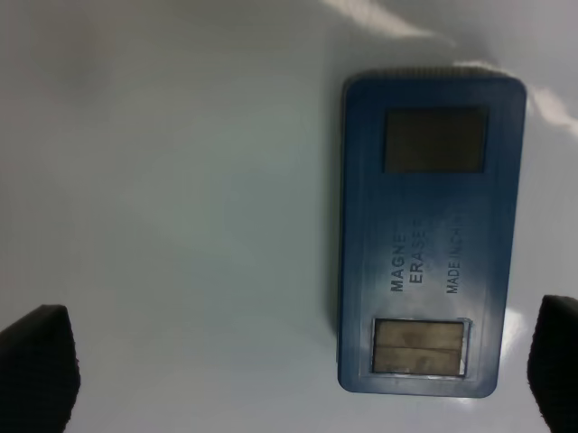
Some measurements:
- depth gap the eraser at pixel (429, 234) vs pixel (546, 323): 6.1 cm.
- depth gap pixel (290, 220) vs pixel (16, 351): 10.5 cm.
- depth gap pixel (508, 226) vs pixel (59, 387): 6.3 cm.
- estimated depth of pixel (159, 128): 19.5 cm.
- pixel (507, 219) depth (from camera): 17.3 cm.
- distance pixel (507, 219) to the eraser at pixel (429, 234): 2.4 cm.
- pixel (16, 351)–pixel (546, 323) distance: 10.4 cm.
